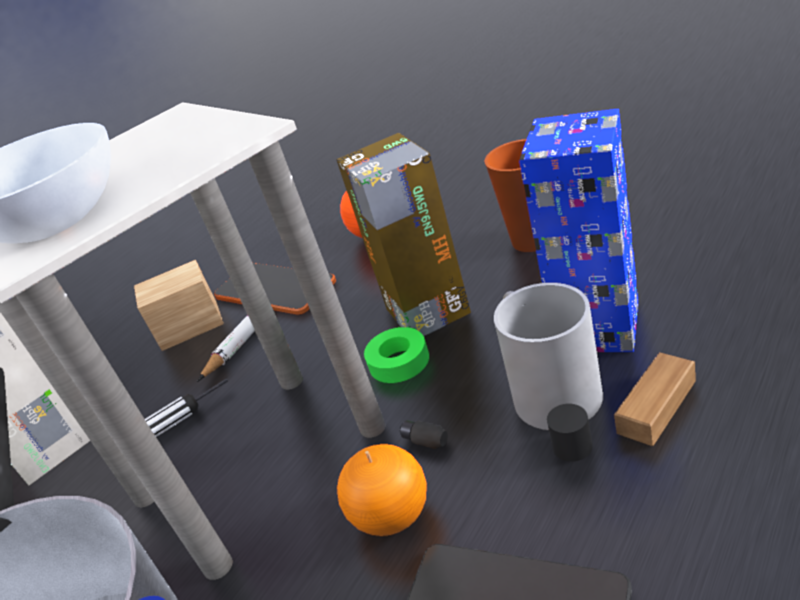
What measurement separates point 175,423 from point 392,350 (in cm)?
22.9

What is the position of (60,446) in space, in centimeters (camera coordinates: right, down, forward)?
(-33.9, 14.6, 74.9)

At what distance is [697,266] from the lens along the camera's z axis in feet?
2.436

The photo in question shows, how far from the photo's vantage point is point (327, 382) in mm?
747

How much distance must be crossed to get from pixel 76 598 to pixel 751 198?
2.484 ft

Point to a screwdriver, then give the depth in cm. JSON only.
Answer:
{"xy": [176, 411], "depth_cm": 74.7}

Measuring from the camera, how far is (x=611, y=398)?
630mm

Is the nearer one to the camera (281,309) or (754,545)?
(754,545)

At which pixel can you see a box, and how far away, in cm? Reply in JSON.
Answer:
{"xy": [584, 217], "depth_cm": 59.9}

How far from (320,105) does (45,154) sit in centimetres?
98.0

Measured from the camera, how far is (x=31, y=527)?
0.547 meters

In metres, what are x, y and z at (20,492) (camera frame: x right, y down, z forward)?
(-0.371, 0.188, 0.733)

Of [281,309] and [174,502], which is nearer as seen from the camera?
[174,502]

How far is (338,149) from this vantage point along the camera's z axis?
4.050 ft

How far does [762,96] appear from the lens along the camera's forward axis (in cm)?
99.7

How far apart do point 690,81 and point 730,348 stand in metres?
0.595

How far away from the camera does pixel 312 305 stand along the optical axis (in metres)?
0.587

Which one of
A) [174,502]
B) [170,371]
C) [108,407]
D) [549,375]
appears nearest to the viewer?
[108,407]

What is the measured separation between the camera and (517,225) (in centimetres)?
82.1
